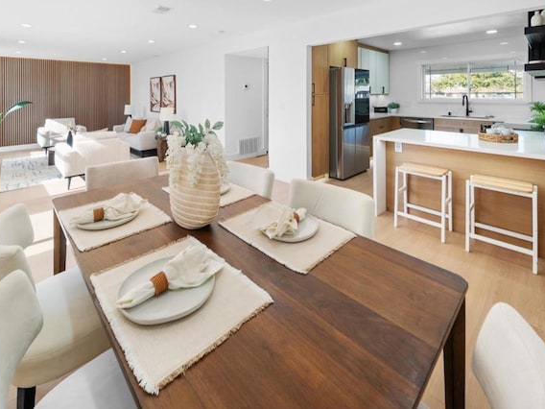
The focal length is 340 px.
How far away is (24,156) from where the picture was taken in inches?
315

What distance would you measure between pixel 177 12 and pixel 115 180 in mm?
3069

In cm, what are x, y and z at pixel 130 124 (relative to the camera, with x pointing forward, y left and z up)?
(878, 375, 212)

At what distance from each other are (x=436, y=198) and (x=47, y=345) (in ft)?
11.8

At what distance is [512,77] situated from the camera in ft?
21.4

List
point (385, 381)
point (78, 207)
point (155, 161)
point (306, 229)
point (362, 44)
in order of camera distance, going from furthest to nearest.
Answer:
1. point (362, 44)
2. point (155, 161)
3. point (78, 207)
4. point (306, 229)
5. point (385, 381)

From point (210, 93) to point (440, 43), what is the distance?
15.8ft

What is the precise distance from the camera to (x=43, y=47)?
7.10 meters

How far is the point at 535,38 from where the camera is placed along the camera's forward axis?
11.6 feet

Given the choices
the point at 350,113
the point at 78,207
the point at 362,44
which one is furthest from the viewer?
the point at 362,44

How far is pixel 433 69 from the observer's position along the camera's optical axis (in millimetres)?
7479

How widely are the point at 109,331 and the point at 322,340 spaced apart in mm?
536

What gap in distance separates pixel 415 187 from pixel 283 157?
2.40 metres

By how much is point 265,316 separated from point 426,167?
10.0ft

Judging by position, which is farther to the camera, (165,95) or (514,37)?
(165,95)

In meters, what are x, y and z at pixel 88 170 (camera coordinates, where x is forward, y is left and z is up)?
(2.33, 1.30, 0.24)

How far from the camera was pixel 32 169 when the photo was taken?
6.49 m

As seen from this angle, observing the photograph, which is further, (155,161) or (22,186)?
(22,186)

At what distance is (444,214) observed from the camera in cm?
324

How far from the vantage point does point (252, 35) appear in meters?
5.76

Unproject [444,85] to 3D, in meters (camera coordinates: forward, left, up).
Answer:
(7.40, -3.72, 2.56)

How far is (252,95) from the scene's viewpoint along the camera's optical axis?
735 centimetres

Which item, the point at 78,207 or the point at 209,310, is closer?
the point at 209,310
